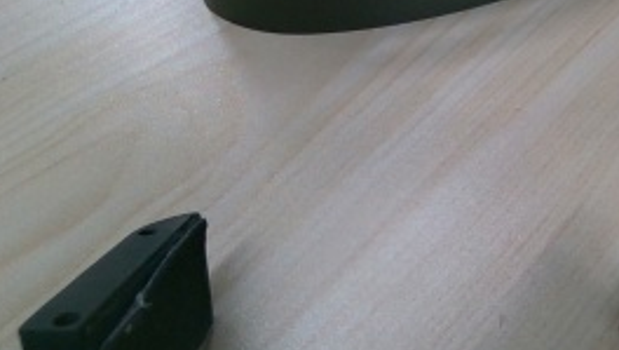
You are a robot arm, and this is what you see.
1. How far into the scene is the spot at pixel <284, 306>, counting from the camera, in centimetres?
Approximately 10.8 centimetres.
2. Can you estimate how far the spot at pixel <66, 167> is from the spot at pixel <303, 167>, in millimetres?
Close to 60 millimetres.
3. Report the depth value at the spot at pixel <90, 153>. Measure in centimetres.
13.7 centimetres from the camera.
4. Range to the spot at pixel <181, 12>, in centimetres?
16.1 centimetres or so.
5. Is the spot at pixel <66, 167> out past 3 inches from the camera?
yep
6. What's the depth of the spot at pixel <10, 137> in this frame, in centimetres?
14.3 centimetres.
